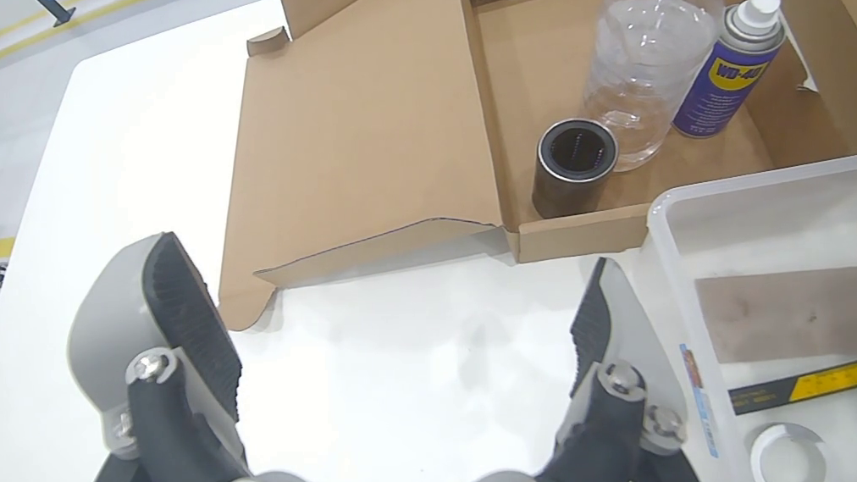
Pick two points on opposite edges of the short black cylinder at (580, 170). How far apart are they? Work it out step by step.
Real size ~ 4.6 cm
Edges: (535, 165), (609, 174)
Apparent size = sqrt((609 - 535)**2 + (174 - 165)**2) = 75 px
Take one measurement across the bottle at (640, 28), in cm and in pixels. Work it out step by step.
Real size ~ 6.2 cm
Edges: (602, 8), (702, 62)
Apparent size = sqrt((702 - 602)**2 + (62 - 8)**2) = 114 px
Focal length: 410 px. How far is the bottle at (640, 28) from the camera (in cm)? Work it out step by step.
Distance from the camera = focal length * real size / apparent size = 410 * 6.2 / 114 = 22.3 cm
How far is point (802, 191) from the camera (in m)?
0.216
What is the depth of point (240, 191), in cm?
41.9
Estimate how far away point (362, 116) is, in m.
0.370
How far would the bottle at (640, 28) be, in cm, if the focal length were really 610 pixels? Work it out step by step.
Distance from the camera = focal length * real size / apparent size = 610 * 6.2 / 114 = 33.2 cm
